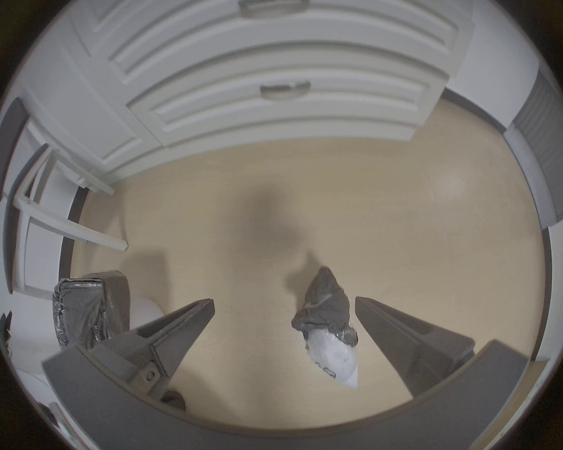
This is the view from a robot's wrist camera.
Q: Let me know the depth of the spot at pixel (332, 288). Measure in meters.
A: Roughly 0.191 m.
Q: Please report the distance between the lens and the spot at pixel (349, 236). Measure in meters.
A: Its depth is about 0.308 m.
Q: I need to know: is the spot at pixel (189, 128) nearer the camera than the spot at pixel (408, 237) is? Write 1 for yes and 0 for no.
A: 0
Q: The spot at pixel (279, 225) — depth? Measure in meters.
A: 0.335 m, roughly.
